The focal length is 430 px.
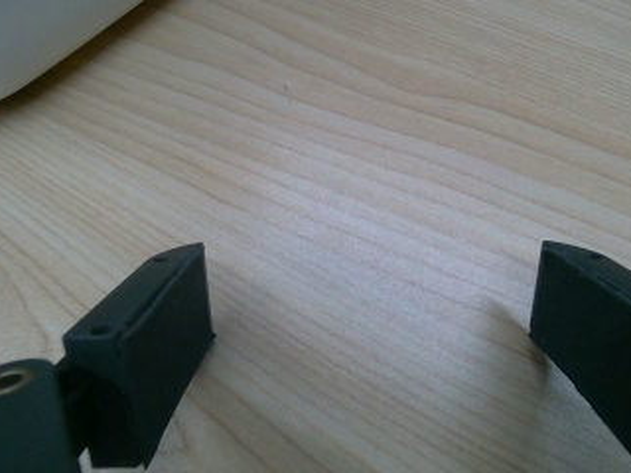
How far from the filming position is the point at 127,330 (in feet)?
0.197

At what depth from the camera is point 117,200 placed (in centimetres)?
12.5

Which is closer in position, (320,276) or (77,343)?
(77,343)

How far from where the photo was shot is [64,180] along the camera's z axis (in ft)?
0.421

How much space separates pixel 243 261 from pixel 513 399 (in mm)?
73

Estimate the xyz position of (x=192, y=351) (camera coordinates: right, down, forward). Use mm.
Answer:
(-23, 21, 81)

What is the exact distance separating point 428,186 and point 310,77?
5.9 centimetres

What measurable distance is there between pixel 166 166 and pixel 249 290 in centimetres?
4.9

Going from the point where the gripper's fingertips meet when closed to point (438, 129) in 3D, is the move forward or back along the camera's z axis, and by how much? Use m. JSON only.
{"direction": "forward", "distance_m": 0.025}

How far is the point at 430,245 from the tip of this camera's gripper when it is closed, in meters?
0.018

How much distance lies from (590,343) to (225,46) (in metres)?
0.147

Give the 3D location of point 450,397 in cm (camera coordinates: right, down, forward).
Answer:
(3.1, 3.7, 9.6)

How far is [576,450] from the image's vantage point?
0.090 meters

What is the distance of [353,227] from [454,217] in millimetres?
29

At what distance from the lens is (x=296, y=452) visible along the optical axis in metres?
0.091

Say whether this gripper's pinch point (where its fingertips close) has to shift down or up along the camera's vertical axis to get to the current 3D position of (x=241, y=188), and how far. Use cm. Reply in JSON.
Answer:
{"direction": "up", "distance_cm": 2.0}

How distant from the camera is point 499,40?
0.523 feet

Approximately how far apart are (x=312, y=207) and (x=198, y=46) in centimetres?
8.3

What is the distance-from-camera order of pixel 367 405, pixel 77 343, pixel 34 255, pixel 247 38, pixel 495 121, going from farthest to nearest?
pixel 247 38, pixel 495 121, pixel 34 255, pixel 367 405, pixel 77 343

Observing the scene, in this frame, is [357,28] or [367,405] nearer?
[367,405]

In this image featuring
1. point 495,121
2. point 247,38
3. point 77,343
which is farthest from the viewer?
point 247,38

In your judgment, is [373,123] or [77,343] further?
[373,123]

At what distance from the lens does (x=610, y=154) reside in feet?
0.429

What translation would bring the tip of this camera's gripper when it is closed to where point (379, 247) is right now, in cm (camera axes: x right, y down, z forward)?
(0.3, -0.4, 0.4)

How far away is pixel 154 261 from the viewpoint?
80mm

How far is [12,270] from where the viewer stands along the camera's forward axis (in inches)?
4.48

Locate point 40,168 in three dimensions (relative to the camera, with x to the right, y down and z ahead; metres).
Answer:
(-0.081, -0.020, 0.131)
